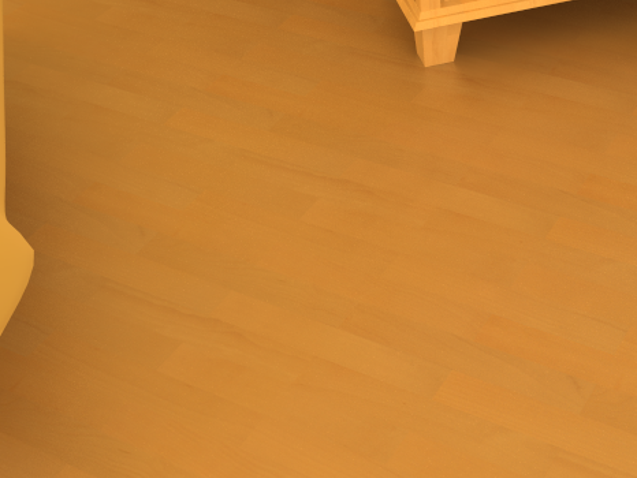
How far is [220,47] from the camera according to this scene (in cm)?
255

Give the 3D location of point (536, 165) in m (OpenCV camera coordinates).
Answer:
(0.39, -0.13, 2.12)

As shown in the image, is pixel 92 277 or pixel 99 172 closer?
pixel 92 277

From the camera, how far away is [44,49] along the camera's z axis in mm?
2617

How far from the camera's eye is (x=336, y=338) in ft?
6.08

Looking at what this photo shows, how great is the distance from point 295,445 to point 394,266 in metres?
0.39

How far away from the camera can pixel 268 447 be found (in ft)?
5.60

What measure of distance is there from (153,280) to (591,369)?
722 millimetres

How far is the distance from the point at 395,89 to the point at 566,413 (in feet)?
2.89

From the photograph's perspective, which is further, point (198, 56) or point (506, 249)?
point (198, 56)

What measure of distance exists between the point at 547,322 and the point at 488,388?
16cm

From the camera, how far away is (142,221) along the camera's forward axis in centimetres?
212

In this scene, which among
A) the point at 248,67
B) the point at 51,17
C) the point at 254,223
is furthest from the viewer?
the point at 51,17

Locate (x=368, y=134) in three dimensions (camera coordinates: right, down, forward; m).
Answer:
(0.09, -0.19, 2.25)

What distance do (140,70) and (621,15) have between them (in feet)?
3.30

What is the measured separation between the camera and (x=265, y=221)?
2.09 meters

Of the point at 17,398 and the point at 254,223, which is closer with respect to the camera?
the point at 17,398

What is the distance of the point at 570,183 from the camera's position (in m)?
2.07

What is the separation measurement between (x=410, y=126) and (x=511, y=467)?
82 centimetres

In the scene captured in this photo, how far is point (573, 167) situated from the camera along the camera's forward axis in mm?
2107

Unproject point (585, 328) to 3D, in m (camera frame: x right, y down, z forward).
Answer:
(0.40, 0.13, 1.81)

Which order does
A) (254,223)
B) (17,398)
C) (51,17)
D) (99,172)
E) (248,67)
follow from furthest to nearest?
(51,17) > (248,67) > (99,172) > (254,223) > (17,398)

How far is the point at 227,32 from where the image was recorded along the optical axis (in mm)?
2596
